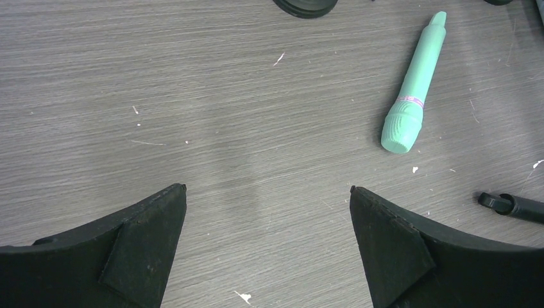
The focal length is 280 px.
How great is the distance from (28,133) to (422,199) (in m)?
0.478

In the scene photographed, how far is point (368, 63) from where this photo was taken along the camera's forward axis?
39.2cm

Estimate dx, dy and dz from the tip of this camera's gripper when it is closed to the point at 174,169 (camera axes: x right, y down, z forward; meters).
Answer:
(-0.107, -0.003, 0.163)

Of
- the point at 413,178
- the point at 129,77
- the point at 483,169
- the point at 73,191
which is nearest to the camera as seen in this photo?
the point at 73,191

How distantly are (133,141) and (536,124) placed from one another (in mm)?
608

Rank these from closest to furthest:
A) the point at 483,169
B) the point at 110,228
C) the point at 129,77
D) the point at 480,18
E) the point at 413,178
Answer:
the point at 110,228 < the point at 129,77 < the point at 413,178 < the point at 483,169 < the point at 480,18

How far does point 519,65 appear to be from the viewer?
461 millimetres

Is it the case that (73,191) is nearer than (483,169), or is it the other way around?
(73,191)

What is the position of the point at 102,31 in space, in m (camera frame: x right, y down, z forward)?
(-0.194, -0.142, 0.314)

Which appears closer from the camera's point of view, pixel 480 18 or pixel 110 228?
pixel 110 228

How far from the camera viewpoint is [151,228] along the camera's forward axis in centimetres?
10.6

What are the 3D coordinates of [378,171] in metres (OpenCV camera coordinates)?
(0.144, 0.021, 0.372)

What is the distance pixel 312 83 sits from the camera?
0.367 metres

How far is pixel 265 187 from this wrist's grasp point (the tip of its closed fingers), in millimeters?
186

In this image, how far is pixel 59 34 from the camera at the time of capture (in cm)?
30.4

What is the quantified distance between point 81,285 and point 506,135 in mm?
559

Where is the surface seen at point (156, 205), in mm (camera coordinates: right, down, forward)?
(-46, 20, 111)

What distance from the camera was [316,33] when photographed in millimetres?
379

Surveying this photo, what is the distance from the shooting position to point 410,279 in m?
0.084

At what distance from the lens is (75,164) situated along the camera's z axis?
0.290 m

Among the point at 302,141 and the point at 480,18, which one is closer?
the point at 302,141

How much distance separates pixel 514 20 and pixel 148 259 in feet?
2.140

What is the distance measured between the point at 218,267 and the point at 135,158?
15.3cm

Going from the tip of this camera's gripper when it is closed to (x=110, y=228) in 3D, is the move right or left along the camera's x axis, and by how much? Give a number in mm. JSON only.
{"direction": "left", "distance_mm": 47}

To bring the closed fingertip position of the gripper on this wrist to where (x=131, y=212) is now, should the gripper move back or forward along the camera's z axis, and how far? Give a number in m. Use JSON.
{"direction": "back", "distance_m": 0.048}

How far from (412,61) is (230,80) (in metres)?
0.257

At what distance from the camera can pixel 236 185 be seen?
12.85 inches
